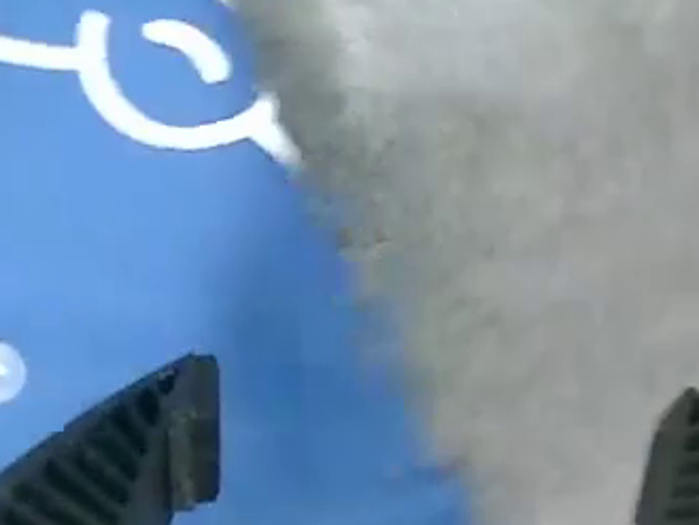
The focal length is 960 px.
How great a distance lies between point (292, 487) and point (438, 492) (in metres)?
0.028

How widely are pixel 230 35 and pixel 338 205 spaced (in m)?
0.034

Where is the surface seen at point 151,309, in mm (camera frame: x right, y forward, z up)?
(-34, 162, -8)

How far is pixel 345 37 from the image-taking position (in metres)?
0.157

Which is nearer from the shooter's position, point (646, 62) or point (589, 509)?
point (646, 62)

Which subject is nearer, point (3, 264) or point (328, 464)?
point (3, 264)

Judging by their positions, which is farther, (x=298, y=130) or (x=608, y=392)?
(x=608, y=392)

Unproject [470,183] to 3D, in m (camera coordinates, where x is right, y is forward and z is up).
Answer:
(0.021, 0.169, 0.014)

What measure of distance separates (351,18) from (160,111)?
35 mm

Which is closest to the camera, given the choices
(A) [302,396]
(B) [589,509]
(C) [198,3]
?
(C) [198,3]

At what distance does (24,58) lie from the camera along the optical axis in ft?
0.481

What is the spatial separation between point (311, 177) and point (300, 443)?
49 mm

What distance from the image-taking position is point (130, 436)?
4.49 inches

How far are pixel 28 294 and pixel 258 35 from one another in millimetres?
57

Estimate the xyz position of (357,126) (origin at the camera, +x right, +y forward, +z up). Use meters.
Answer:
(0.001, 0.162, 0.023)

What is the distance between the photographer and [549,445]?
0.611 feet

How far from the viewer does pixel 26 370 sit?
0.160 m

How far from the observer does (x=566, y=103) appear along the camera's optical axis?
0.169 meters

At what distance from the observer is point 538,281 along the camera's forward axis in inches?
6.95

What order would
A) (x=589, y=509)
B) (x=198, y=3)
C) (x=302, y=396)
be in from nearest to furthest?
(x=198, y=3) → (x=302, y=396) → (x=589, y=509)

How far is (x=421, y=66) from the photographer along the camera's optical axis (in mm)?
161

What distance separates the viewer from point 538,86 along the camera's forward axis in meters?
0.167

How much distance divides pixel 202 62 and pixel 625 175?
7.8cm
